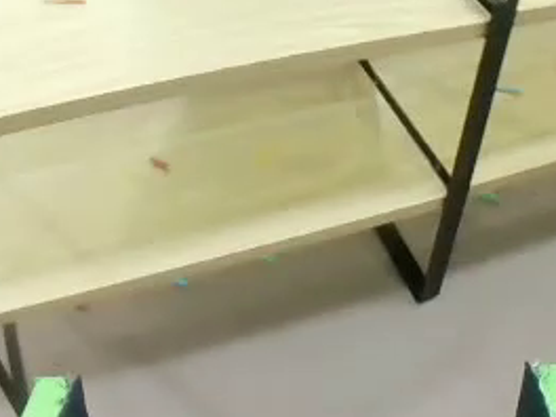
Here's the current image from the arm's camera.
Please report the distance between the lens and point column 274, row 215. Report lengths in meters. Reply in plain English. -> In this image, the depth of point column 274, row 215 is roughly 0.620 m.
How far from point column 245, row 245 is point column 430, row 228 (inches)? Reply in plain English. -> Point column 430, row 228 and point column 245, row 245 sit about 11.6 in from each other.
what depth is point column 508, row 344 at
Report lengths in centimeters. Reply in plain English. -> In camera coordinates, point column 508, row 344 has a depth of 72.6 cm.
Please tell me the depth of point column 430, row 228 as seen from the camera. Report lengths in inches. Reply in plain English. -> The estimated depth of point column 430, row 228 from the camera is 32.4 in.
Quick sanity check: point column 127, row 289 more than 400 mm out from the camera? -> Yes.
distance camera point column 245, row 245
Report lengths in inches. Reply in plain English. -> Relative to the camera, point column 245, row 245 sits at a depth of 23.6 in.
